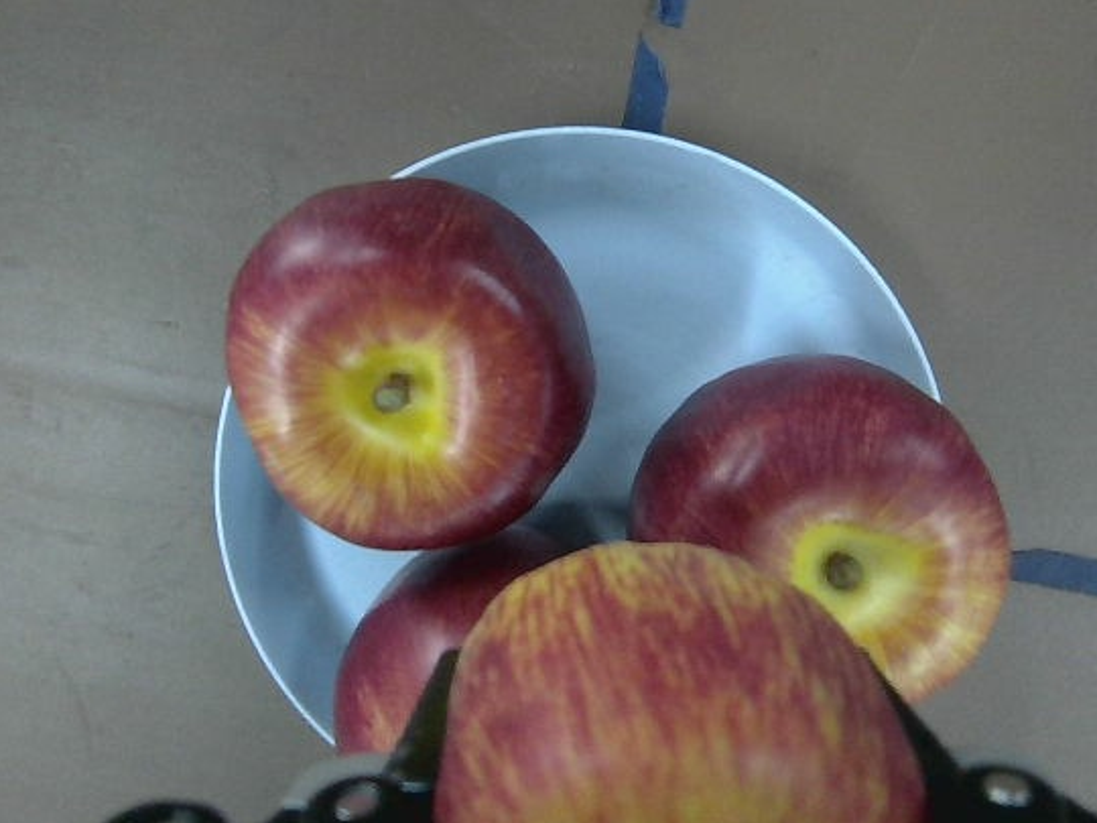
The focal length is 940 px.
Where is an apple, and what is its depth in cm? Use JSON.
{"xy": [411, 364], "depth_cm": 17.9}
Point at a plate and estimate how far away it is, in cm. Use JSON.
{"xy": [705, 271], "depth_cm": 23.6}
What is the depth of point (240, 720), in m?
0.266
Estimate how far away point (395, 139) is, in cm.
24.0
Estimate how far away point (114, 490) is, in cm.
25.8
